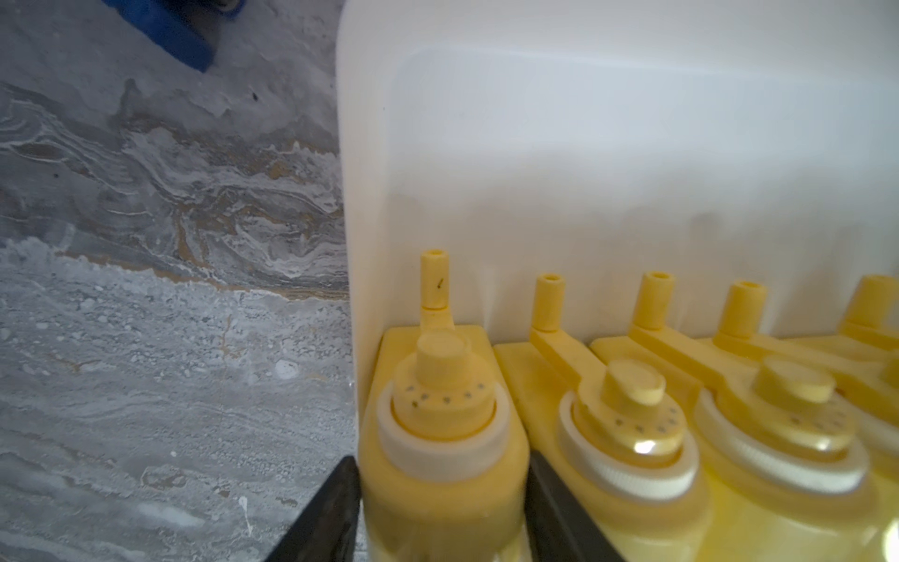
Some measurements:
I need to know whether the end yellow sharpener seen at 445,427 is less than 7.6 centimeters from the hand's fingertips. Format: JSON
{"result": true}
